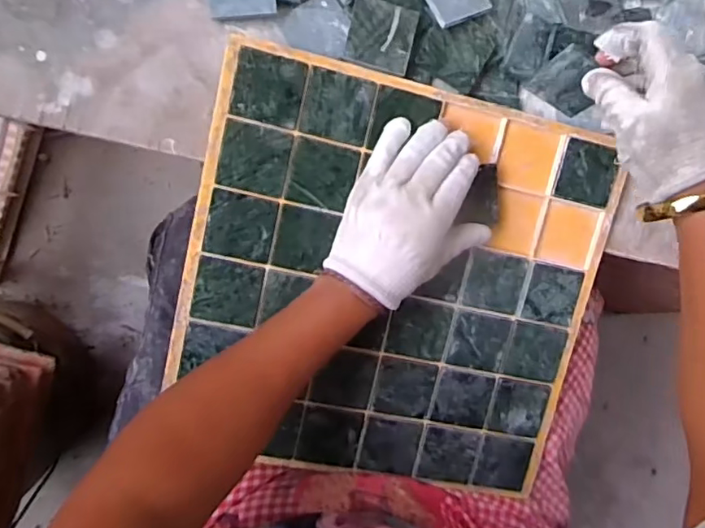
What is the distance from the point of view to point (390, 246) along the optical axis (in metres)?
0.394

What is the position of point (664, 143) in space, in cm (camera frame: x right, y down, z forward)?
(18.9, -7.3, 33.2)

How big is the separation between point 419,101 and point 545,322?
0.668ft

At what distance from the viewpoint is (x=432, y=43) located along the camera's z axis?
0.424 metres

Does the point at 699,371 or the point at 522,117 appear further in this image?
the point at 522,117

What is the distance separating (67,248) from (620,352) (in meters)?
0.877

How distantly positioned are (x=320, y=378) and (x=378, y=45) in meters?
0.261

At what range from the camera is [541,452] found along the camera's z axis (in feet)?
1.584

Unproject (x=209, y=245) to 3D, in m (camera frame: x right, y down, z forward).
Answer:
(-0.107, -0.014, 0.433)

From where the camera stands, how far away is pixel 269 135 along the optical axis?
1.387 ft

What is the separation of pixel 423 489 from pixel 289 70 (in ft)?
1.154

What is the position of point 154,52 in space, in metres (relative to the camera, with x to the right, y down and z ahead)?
(-0.144, -0.155, 0.423)

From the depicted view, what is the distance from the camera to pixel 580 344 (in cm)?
50.3

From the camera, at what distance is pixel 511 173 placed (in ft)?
1.439

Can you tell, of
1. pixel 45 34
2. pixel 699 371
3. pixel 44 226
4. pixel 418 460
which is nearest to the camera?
pixel 699 371

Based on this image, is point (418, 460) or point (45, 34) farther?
point (418, 460)

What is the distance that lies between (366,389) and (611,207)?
248mm

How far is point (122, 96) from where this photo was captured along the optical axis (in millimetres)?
421

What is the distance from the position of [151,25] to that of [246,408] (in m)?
0.282

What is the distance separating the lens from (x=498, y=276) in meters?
0.449

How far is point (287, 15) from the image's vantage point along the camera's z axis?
42.5 cm

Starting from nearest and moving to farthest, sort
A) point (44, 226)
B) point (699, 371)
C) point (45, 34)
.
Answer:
point (699, 371) → point (45, 34) → point (44, 226)

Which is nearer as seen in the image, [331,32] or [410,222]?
[410,222]
